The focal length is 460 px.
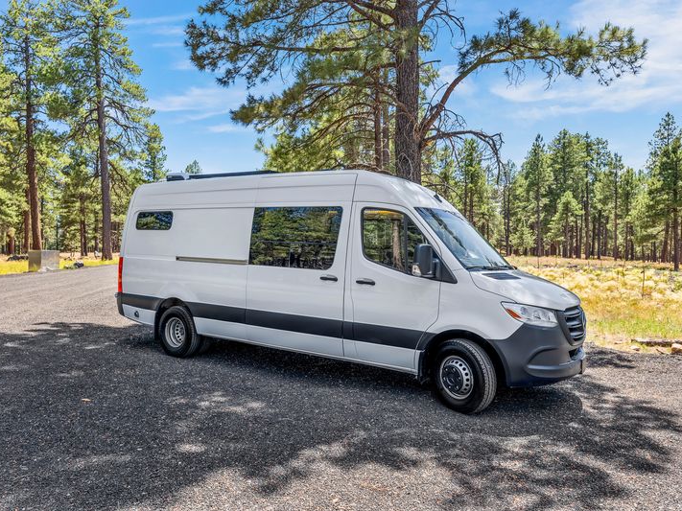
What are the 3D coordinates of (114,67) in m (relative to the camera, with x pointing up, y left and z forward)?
(10.43, 12.54, 25.72)

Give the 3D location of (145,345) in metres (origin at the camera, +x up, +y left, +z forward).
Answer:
(-1.50, 3.25, 7.72)

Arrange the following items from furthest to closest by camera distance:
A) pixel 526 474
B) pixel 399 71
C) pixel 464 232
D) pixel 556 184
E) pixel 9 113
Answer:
pixel 556 184 > pixel 9 113 > pixel 399 71 > pixel 464 232 > pixel 526 474

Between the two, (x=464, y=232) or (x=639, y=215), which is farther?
(x=639, y=215)

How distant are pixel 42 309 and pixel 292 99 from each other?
7350 millimetres

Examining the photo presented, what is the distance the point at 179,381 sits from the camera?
19.2ft

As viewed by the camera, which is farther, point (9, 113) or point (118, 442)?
point (9, 113)

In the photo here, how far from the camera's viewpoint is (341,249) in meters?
5.64

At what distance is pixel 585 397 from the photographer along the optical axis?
558 centimetres

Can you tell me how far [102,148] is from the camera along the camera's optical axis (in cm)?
2675

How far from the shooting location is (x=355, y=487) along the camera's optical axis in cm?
341

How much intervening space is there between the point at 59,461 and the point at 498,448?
144 inches

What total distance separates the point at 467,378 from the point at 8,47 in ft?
96.5

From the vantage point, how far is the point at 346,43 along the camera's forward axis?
1063 cm

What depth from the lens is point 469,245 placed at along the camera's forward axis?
5531mm

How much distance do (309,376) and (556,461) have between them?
10.6 ft

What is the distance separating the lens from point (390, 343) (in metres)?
5.29

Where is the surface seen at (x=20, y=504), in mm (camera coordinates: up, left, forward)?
(-1653, 2123, 3081)

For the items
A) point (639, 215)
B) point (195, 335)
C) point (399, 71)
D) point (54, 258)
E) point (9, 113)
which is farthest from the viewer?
point (639, 215)

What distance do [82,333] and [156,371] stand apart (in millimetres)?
3090

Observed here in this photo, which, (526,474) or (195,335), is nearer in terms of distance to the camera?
(526,474)

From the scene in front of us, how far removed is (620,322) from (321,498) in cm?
933

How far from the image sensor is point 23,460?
3696 millimetres
